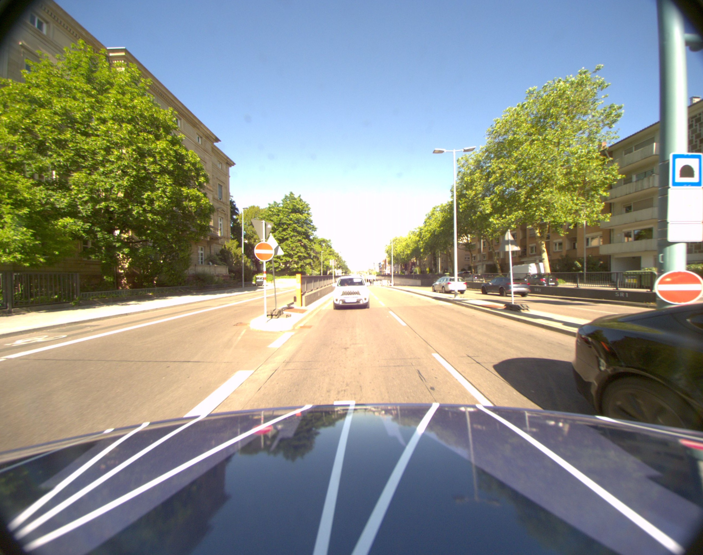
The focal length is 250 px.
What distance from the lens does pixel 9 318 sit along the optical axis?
28.6ft

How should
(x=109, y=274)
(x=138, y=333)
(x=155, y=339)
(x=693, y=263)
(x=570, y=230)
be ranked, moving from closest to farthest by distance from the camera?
(x=155, y=339) → (x=138, y=333) → (x=109, y=274) → (x=693, y=263) → (x=570, y=230)

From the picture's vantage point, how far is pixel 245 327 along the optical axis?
8.20 m

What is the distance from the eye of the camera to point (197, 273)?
20.4 m

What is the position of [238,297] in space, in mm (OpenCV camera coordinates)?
(-8442, 1279, 18199)

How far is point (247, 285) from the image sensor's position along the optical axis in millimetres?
28134

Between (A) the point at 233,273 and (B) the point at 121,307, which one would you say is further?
(A) the point at 233,273

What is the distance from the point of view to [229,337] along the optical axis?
22.7ft

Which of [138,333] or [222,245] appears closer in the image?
[138,333]

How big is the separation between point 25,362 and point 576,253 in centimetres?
4338

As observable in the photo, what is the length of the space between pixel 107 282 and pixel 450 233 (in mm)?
39571

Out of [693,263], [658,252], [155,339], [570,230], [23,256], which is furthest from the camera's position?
[570,230]

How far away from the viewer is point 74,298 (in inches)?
428

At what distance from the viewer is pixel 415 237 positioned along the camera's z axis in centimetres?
6846

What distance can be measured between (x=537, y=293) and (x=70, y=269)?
29.2m

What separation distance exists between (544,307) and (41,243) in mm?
21272

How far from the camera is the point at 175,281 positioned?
1712cm

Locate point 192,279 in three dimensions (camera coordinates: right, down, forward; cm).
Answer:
(-1304, -3, 2014)

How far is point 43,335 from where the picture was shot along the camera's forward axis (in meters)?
7.08

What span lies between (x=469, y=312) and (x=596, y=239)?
1208 inches

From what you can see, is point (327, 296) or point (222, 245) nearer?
point (327, 296)

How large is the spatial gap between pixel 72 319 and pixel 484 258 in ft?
194

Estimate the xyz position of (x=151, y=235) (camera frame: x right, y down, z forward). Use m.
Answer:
(-10.80, -2.37, 13.22)
